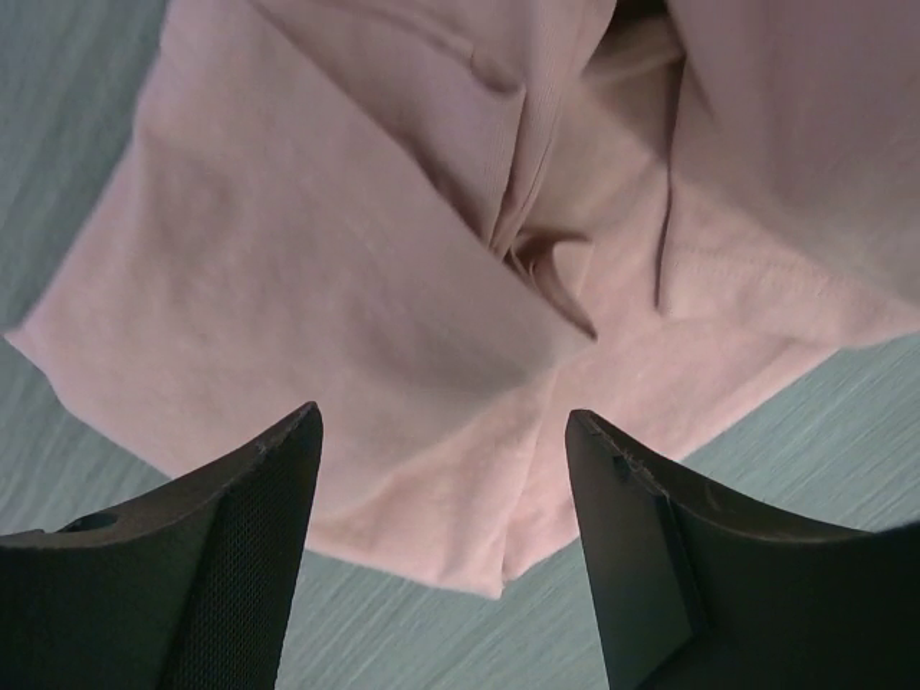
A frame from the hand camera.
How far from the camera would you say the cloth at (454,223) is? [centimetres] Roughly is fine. about 15 centimeters
